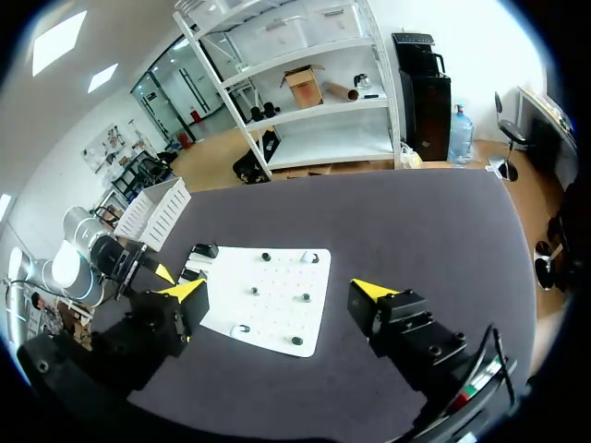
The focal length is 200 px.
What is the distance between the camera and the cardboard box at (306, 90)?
107.6 cm

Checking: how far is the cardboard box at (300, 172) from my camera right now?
164.5 cm

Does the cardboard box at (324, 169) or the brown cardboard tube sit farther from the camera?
the cardboard box

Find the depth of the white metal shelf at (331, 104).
108.9 cm

